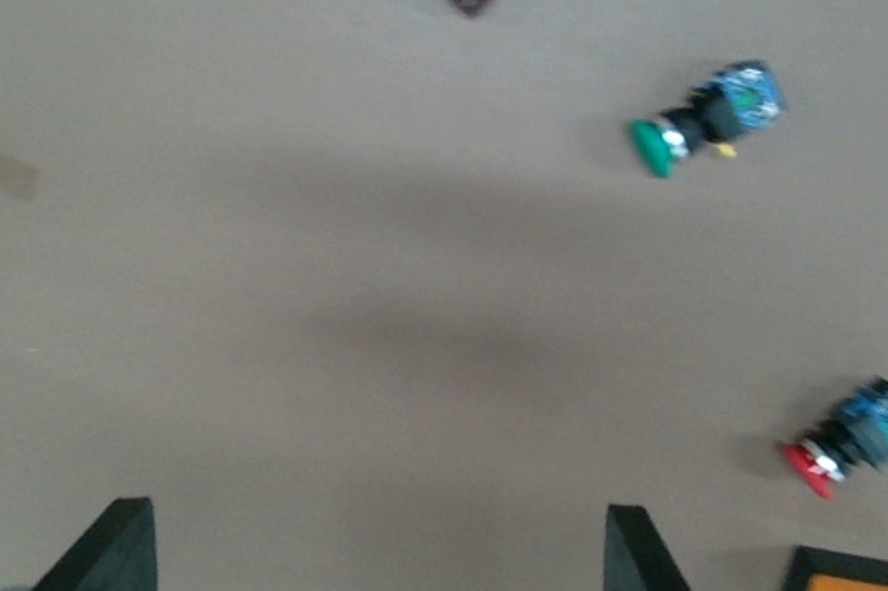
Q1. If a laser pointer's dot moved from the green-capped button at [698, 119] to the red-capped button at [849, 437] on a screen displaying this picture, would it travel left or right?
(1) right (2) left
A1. (1)

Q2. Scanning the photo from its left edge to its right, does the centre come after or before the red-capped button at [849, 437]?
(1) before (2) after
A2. (1)

